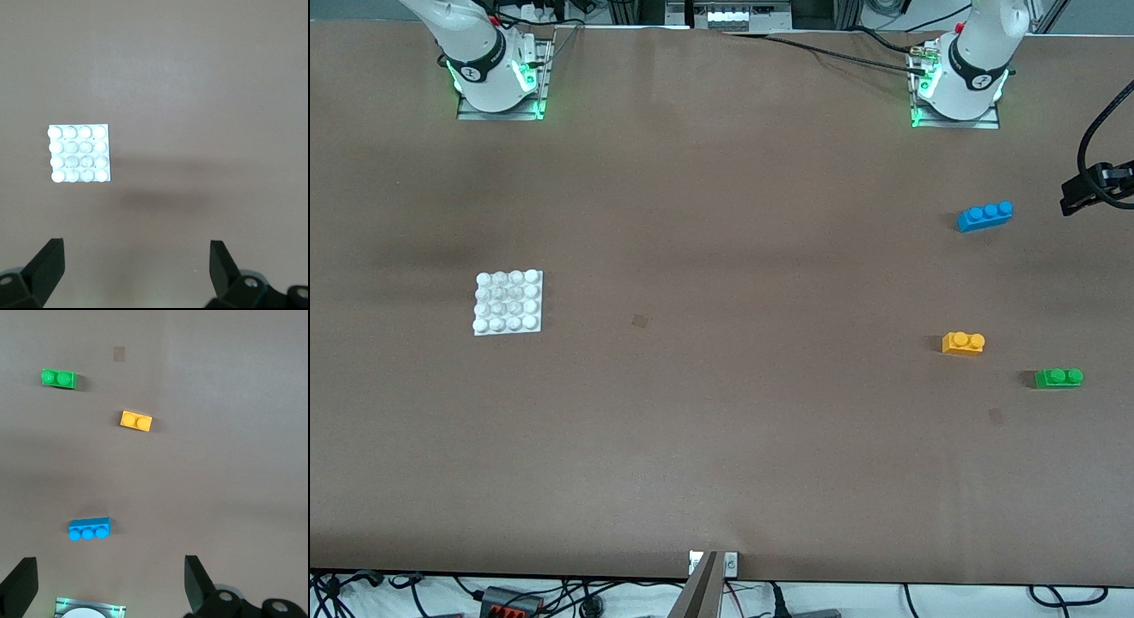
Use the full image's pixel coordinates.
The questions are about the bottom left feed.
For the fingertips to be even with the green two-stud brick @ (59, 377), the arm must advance 13.8 inches.
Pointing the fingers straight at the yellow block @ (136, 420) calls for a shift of 1.1 inches right and 5.0 inches up.
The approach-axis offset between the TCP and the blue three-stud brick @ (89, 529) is 16.3 inches.
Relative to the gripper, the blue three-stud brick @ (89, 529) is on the left.
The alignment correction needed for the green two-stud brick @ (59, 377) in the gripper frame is 5.0 inches left and 8.2 inches up.
